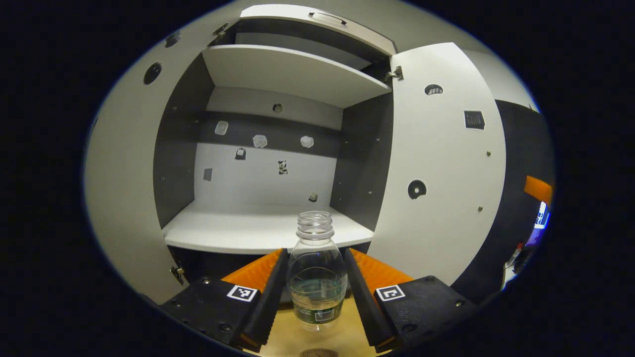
**Question:** the depth at the bottle at (317, 277), in m?
**Answer:** approx. 0.114m

**Question:** Estimate depth: the spot at pixel (439, 147). [m]
**Answer:** approx. 0.213m

**Question:** How much is the distance from the spot at pixel (401, 179) to the bottle at (317, 277), in m?
**Answer:** approx. 0.266m

